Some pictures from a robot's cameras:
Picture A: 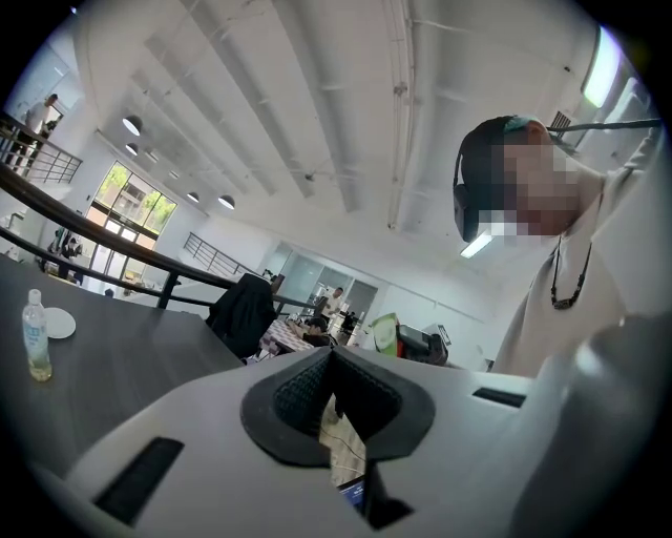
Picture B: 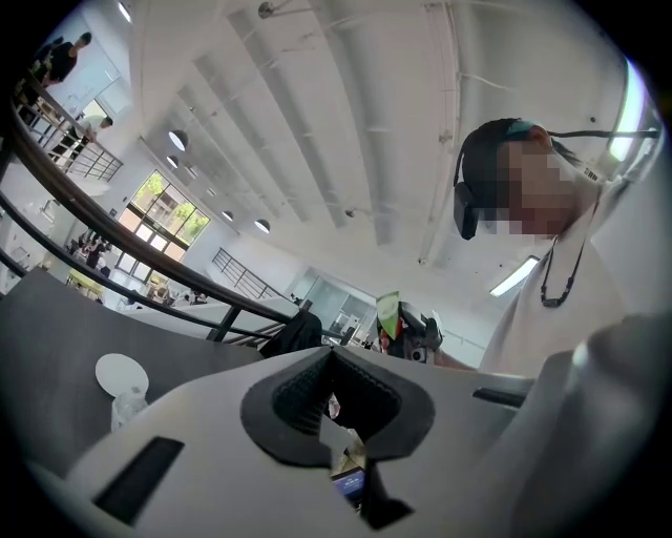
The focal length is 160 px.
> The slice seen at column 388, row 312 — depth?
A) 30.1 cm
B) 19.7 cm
A) 30.1 cm
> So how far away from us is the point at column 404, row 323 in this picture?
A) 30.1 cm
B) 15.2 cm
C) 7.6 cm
A) 30.1 cm
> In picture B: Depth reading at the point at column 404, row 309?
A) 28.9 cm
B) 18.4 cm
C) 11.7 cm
A) 28.9 cm
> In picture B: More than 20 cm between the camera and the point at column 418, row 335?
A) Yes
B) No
A) Yes
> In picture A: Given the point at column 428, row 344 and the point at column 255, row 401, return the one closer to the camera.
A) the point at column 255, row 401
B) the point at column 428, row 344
A) the point at column 255, row 401
